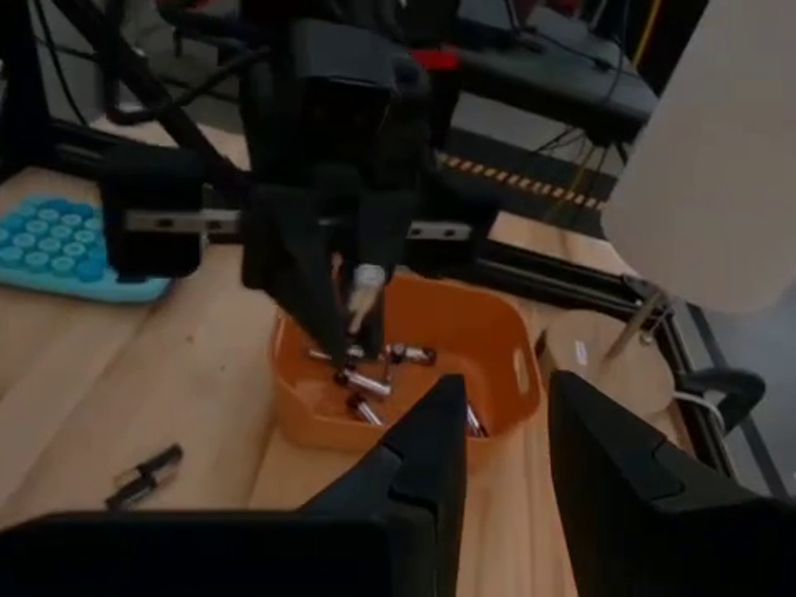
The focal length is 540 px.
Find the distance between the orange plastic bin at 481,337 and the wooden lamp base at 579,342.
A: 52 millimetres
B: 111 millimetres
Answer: B
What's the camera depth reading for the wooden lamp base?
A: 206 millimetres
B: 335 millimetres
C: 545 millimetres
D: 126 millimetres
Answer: C
